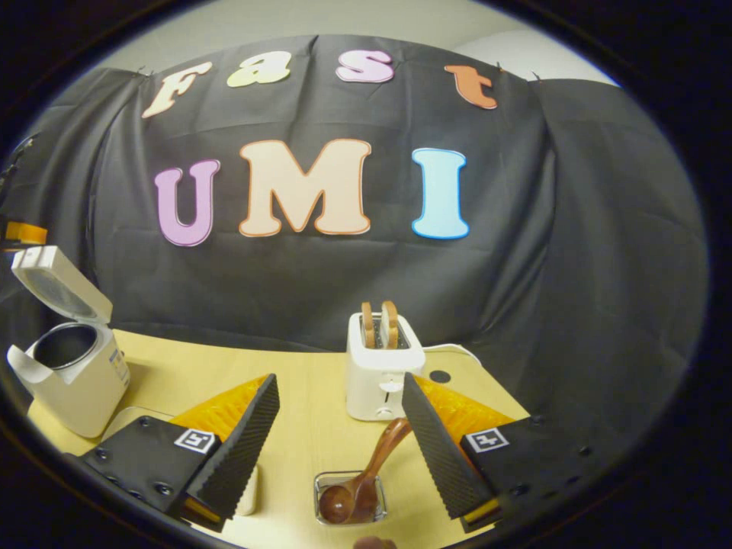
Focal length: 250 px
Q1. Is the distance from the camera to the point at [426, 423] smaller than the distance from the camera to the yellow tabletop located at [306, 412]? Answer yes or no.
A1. Yes.

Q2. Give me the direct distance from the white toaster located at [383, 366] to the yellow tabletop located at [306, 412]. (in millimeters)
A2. Somewhere around 202 millimeters.

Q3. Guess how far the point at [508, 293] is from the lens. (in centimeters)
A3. The point at [508, 293] sits about 71.0 centimeters away.

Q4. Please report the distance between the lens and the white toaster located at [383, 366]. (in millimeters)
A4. Approximately 352 millimeters.

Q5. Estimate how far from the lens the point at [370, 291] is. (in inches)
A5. Maybe 27.8 inches.

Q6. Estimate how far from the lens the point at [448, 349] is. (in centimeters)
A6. It's 66.5 centimeters away.

